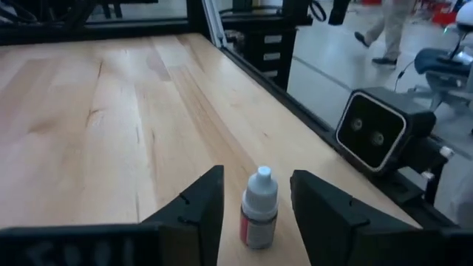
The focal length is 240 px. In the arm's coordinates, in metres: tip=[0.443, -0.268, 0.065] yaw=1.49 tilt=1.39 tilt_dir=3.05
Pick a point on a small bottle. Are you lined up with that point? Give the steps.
Small bottle: at (260, 193)
Going straight down, the gripper lands at: (260, 177)
Gap right in the image ≈ 0.000 m
Gap up in the image ≈ -0.007 m
Image right, in the arm's axes = (cos(yaw), sin(yaw)) = (cos(1.49), sin(1.49)) = (0.081, 0.997)
Image up, in the arm's axes = (-sin(yaw), cos(yaw)) = (-0.997, 0.081)
Move = gap right · image right + gap up · image up = 0.000 · (0.081, 0.997) + (-0.007) · (-0.997, 0.081) = (0.007, -0.001) m
Target = tip + move = (0.443, -0.268) + (0.007, -0.001) = (0.450, -0.269) m
Distance to move = √(0.007² + (-0.001)²) = 0.007 m
Lined up (within 0.02 m)? 0.007 < 0.02, so yes
